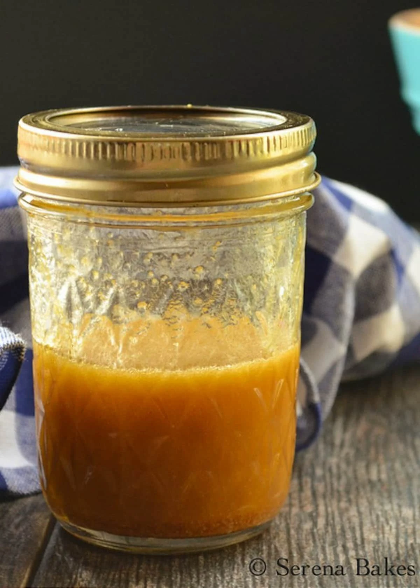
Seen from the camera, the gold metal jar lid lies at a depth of 31.9 cm.
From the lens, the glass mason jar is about 34.3 cm away.
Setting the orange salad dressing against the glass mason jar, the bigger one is the glass mason jar.
